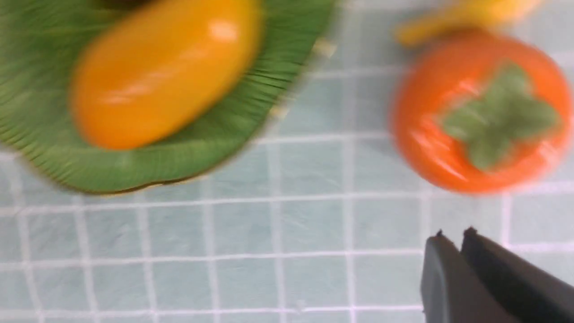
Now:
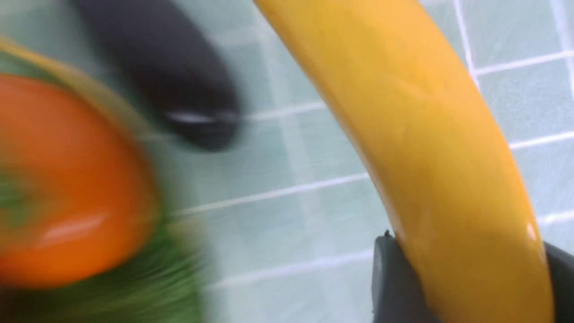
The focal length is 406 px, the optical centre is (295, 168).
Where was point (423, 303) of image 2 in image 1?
on the gripper
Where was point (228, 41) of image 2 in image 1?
out of view
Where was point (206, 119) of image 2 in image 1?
out of view
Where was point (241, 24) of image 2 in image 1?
out of view
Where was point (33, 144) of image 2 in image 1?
out of view
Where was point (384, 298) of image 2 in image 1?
on the gripper
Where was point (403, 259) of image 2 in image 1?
on the gripper
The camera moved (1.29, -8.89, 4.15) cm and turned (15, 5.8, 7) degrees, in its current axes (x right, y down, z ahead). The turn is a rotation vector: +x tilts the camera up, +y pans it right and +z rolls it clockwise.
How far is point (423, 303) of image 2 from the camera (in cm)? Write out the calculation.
In image 1: it moves with the camera, so can't triangulate
Estimated depth ≈ 8.4 cm
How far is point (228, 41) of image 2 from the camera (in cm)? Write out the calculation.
In image 1: out of view, so can't triangulate
Estimated depth ≈ 22.3 cm
